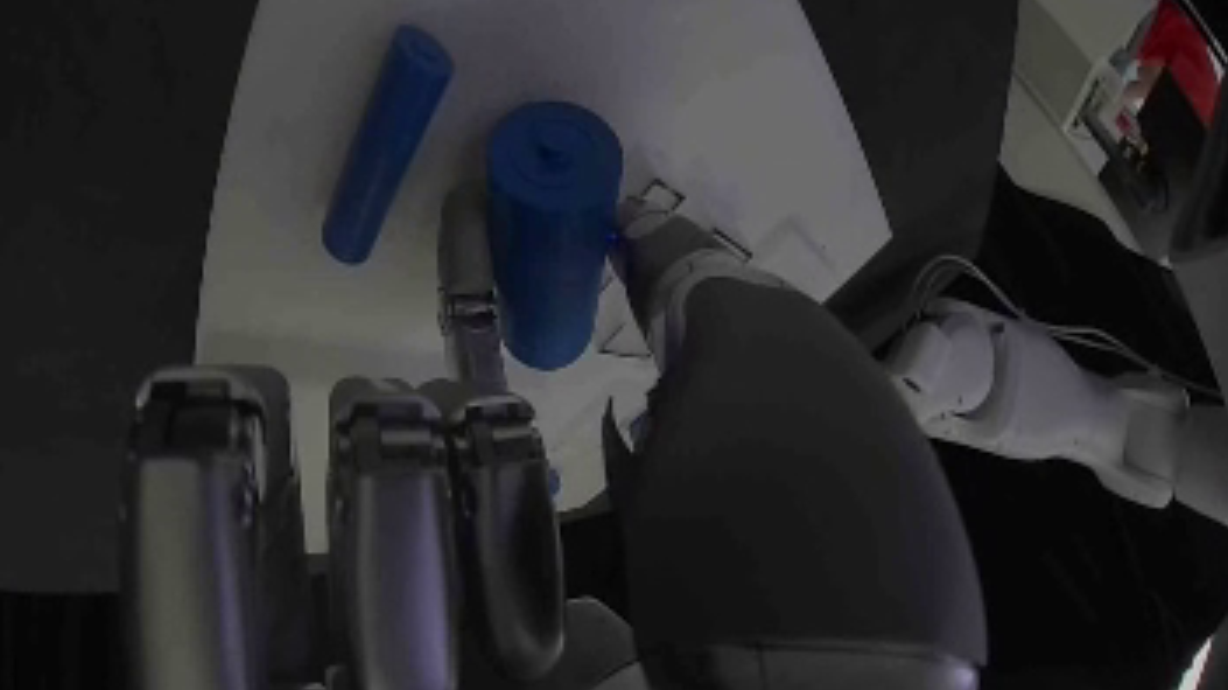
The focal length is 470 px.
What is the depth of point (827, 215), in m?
0.24
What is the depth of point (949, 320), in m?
0.37
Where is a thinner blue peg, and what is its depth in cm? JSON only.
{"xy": [383, 138], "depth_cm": 9.6}
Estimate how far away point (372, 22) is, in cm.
9.1
